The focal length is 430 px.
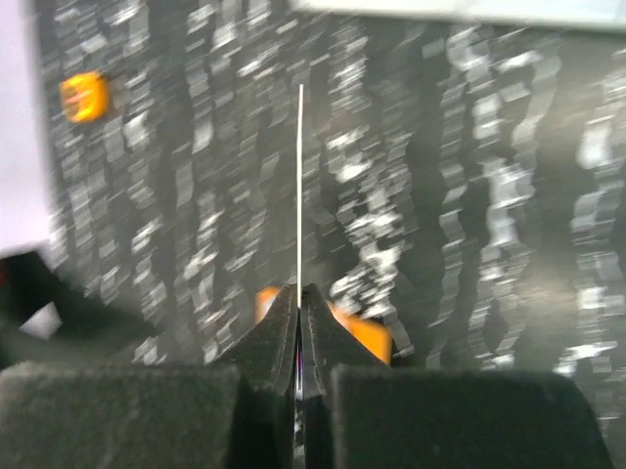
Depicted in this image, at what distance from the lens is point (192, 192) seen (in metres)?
0.50

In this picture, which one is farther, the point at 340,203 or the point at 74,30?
the point at 74,30

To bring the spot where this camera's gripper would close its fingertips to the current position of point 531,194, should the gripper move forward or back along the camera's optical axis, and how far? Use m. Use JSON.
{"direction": "forward", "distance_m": 0.154}

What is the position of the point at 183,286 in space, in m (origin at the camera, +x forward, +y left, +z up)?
(0.542, 0.167, -0.068)

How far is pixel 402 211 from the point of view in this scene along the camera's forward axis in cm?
35.9

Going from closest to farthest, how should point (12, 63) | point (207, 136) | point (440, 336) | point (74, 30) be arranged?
1. point (440, 336)
2. point (207, 136)
3. point (74, 30)
4. point (12, 63)

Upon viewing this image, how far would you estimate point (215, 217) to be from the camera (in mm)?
487

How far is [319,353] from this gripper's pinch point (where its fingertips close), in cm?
6.4

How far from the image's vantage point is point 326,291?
41.6 cm

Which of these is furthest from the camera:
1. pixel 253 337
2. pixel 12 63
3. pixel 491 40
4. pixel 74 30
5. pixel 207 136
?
pixel 12 63

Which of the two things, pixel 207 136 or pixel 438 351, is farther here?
pixel 207 136

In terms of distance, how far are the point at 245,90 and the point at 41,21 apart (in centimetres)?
43.1

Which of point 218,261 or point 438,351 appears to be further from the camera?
point 218,261

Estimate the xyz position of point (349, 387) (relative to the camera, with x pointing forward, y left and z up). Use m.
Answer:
(0.036, -0.003, -0.013)

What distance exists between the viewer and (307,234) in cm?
41.8

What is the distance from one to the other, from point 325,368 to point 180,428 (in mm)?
49

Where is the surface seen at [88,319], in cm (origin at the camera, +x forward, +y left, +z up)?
(32.6, 17.6, -6.7)

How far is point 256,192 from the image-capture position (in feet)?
1.46

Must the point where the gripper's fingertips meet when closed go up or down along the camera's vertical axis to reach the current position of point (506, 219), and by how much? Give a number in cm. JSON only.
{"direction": "up", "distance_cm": 3.2}

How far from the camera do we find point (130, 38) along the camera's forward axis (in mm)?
519

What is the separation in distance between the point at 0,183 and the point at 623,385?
81.8 centimetres

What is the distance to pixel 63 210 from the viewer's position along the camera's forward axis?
0.69 m

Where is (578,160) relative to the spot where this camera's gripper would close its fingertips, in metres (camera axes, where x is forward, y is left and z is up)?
(0.135, -0.182, 0.070)

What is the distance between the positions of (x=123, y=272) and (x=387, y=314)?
16.45 inches

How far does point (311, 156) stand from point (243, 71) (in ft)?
0.39

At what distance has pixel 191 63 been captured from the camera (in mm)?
468

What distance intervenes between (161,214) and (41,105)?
0.33m
